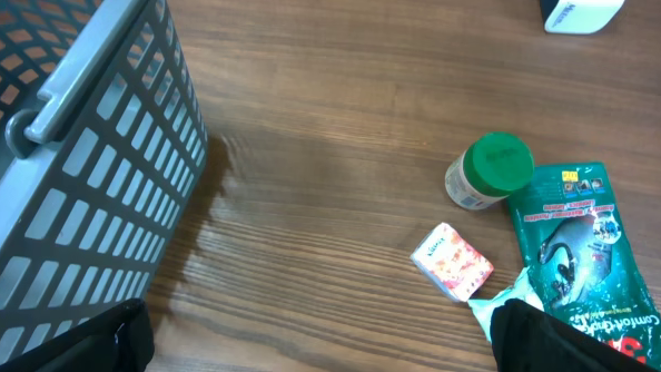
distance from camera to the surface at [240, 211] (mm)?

430

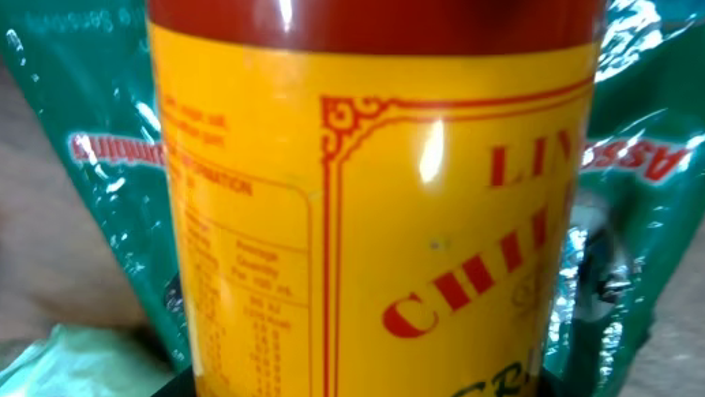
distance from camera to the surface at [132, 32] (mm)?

90

